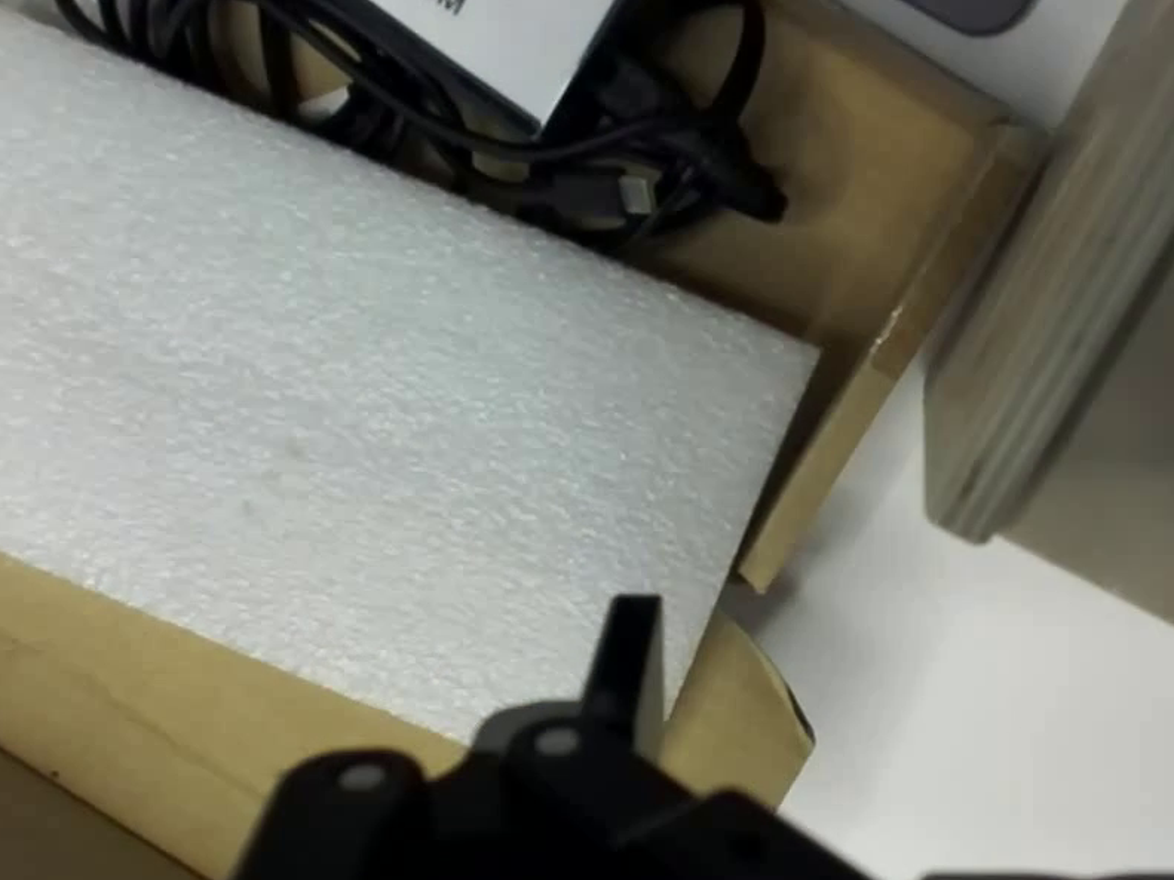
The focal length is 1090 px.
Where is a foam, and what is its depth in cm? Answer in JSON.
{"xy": [278, 393], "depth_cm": 24.1}
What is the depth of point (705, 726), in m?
0.250
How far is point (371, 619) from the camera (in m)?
0.240
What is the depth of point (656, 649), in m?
0.150
